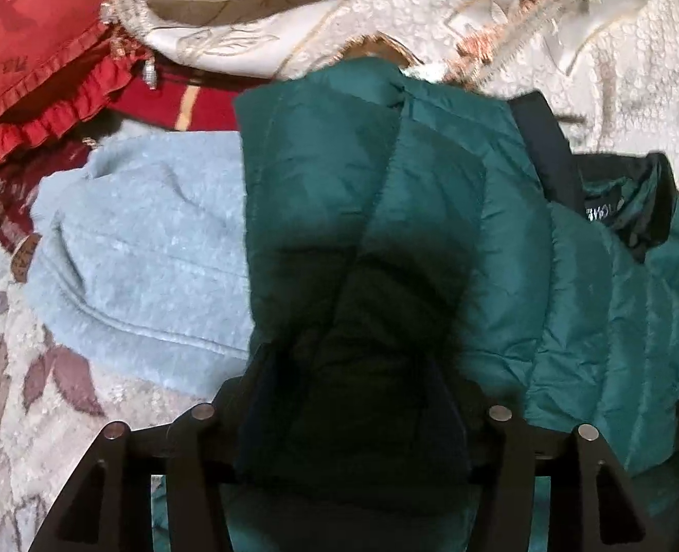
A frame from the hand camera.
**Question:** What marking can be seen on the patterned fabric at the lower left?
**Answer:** It has dusky reddish-purple leaf or petal shapes on a pale background.

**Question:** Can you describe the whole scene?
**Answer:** A quilted green jacket and a pale blue-grey garment lie on patterned fabric, with red and cream cloth around them. Two dark gripper fingers reach in from the bottom of the view, over the jacket.

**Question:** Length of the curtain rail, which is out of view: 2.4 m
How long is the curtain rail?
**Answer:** The curtain rail is 2.4 m long.

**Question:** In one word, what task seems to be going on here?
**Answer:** Folding

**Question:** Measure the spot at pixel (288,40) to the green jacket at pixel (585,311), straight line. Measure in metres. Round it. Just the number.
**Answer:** 0.25

